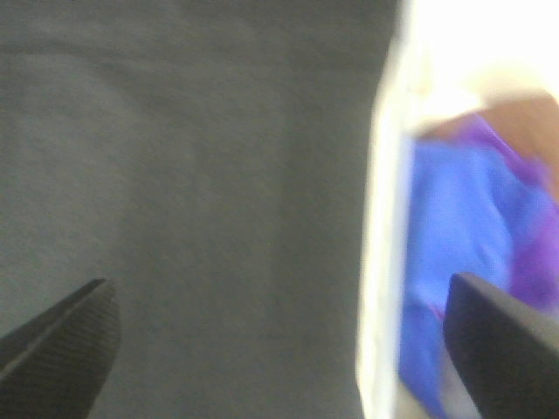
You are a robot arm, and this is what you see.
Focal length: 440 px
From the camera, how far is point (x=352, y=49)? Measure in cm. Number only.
47.4
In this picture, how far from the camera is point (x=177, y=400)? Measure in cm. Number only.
42.8
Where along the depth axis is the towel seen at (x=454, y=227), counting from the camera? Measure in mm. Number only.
389
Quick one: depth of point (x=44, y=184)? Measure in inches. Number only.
18.7
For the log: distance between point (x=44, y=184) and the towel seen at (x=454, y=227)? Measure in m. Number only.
0.420
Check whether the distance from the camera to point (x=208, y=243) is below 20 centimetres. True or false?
false
